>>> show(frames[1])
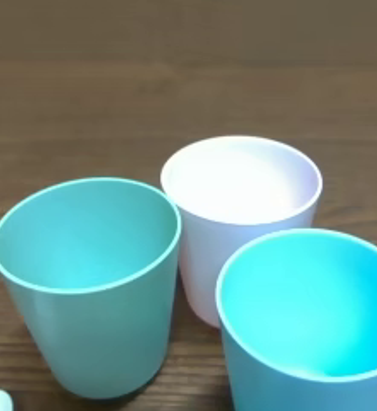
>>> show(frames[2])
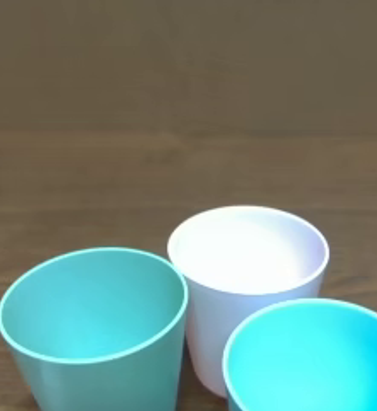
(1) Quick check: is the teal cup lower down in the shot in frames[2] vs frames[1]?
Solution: Yes
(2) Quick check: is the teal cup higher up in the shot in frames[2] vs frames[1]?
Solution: No
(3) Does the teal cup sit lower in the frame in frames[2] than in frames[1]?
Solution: Yes
